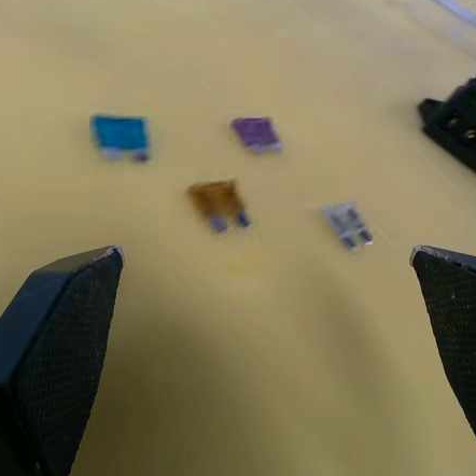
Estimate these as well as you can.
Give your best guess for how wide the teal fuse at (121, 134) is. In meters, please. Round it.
0.02
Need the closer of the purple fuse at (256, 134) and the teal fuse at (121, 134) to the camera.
teal fuse
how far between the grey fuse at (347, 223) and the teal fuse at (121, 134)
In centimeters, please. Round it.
9
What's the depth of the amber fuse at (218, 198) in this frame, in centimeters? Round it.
15
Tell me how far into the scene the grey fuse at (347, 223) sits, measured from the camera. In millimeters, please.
172
